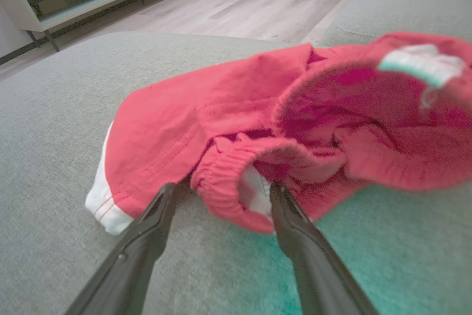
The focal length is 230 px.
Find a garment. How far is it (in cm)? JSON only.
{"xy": [332, 120], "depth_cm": 11.2}
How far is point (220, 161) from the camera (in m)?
0.095
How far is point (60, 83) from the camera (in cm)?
28.4
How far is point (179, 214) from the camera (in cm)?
13.1
